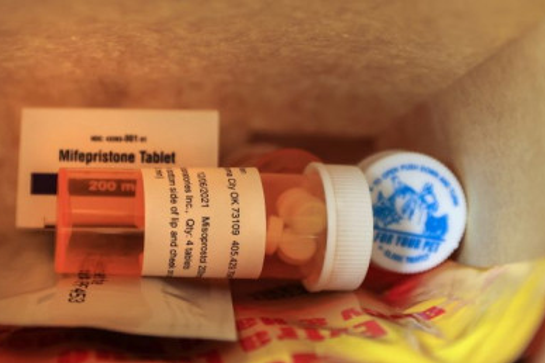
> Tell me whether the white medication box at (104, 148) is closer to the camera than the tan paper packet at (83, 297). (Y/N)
N.
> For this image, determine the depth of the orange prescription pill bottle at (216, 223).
Approx. 19.7 cm.
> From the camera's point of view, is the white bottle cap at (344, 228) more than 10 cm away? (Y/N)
Y.
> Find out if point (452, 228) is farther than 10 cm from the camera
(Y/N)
Y.
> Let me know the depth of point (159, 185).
Approx. 19.8 cm.
